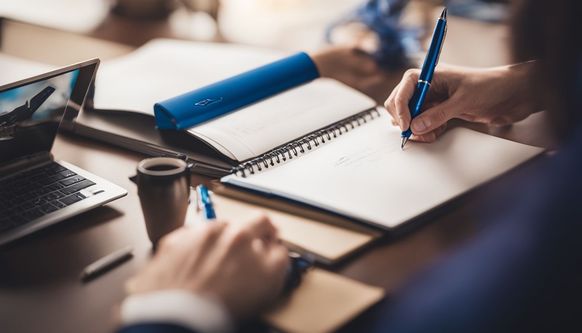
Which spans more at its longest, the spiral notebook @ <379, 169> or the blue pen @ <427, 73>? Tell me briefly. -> The spiral notebook, in real size.
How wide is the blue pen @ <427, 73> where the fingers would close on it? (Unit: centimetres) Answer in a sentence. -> I'd estimate 1.1 cm.
